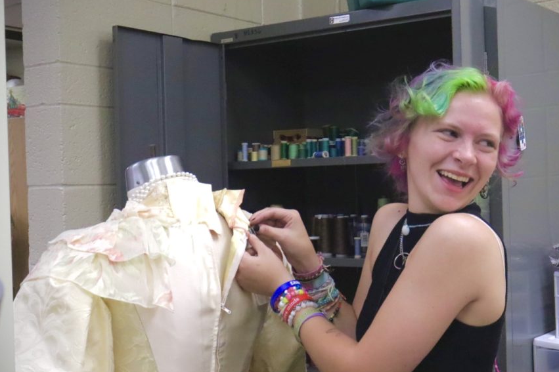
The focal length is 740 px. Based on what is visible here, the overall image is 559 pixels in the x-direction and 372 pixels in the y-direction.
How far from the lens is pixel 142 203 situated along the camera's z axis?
1.47 m

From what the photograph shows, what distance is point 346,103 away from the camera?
2969 mm

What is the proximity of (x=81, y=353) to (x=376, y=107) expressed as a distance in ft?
6.08

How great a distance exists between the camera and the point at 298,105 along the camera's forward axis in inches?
121

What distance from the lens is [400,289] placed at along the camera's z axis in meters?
1.21

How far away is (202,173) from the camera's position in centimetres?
257

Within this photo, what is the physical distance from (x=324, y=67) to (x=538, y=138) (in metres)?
0.99

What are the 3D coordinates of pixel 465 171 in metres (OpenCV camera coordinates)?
(0.33, -0.03, 1.31)

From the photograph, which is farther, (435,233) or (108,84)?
(108,84)

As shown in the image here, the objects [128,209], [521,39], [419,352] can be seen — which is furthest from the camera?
[521,39]

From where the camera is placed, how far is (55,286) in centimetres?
129

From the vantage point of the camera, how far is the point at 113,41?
7.78ft

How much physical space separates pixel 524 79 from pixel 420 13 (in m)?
0.39

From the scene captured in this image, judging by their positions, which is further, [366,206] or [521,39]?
[366,206]

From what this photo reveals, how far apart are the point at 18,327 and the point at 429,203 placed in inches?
30.1

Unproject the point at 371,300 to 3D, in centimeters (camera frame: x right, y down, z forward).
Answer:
(17, 21, 137)

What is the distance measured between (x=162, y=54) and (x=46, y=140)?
461 mm

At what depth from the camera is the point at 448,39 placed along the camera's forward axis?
8.80 ft

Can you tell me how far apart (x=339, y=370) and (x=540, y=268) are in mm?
1327

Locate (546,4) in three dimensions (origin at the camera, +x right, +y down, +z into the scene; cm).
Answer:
(94, -64, 257)

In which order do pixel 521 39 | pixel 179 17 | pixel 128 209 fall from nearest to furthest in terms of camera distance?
pixel 128 209 → pixel 521 39 → pixel 179 17

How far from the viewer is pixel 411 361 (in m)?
1.19

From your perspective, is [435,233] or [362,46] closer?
[435,233]
